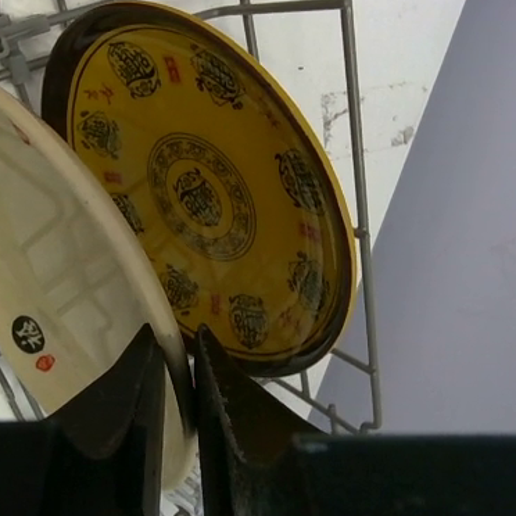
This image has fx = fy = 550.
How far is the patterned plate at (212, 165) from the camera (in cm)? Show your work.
Real size: about 13.7 cm
Edges: (102, 7), (326, 352)
Size in pixels = sqrt((326 - 102)^2 + (352 - 7)^2) = 411 px
Distance = focal length * real size / size in pixels = 550 * 13.7 / 411 = 18.3 cm
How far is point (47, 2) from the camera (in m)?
0.228
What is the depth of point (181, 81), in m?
0.186
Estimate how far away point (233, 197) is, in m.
0.197
